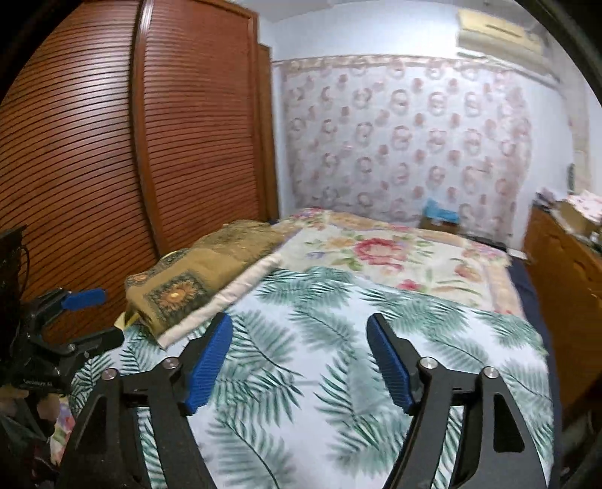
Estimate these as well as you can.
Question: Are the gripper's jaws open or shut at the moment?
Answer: The gripper is open, with a wide gap between its blue-padded fingers.

Question: How much distance separates the camera from the floral quilt at <395, 252>? Use centimeters. A rough figure will do.
Answer: 99cm

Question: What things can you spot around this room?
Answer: Bed, leaf-print and floral bedding, pillows, wardrobe, curtain, air conditioner, wooden cabinet, gripper fingers

Question: Checking: how far is pixel <201, 164> from the floral quilt at <395, 252>? Use centimeters. A rough figure will do.
Answer: 95cm

Question: What is the depth value of the brown slatted wardrobe at <112, 150>? Use centimeters. A rough figure will do.
Answer: 58cm

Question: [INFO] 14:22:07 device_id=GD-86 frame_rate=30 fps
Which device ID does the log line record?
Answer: GD-86

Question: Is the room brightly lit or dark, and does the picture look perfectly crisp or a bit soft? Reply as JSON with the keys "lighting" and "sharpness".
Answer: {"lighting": "bright", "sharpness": "a bit soft"}

